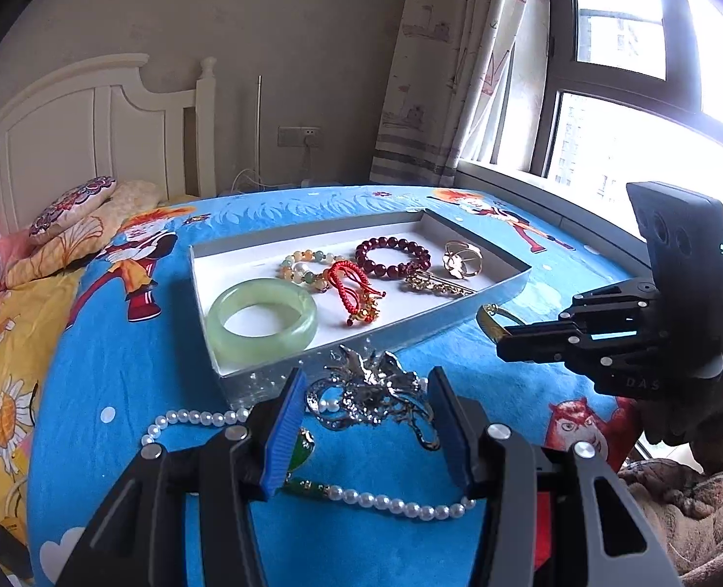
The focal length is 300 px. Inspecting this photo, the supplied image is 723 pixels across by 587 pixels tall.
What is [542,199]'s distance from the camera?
1.937ft

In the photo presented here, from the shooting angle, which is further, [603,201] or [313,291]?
[603,201]

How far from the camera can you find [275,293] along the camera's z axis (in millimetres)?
223

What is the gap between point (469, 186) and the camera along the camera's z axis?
808mm

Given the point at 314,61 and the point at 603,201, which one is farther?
the point at 314,61

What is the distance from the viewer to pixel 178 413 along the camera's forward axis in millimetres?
137

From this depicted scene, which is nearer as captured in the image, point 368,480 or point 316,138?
point 368,480

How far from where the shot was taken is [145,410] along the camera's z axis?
137 millimetres

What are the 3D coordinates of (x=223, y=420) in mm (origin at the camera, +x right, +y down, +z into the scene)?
(-75, 68, 140)

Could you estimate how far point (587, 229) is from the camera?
0.492 m

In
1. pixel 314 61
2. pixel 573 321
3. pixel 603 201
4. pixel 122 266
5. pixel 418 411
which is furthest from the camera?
pixel 314 61

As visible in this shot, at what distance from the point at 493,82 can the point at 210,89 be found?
959 mm

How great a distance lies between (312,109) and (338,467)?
125.2 centimetres

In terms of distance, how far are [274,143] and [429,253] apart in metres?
1.014

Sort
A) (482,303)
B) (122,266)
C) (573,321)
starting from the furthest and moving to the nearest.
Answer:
(122,266) > (482,303) > (573,321)

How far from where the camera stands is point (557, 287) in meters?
0.310

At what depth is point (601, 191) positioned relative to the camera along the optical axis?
77.1 centimetres

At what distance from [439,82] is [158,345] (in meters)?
1.062

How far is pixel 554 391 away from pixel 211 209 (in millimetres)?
494

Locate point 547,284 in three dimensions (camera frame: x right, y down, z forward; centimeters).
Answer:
(22.3, -1.2, 31.2)

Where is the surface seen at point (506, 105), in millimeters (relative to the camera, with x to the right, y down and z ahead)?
(487, -648, 793)

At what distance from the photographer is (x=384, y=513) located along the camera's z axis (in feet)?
0.366

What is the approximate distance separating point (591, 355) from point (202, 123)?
1226 millimetres
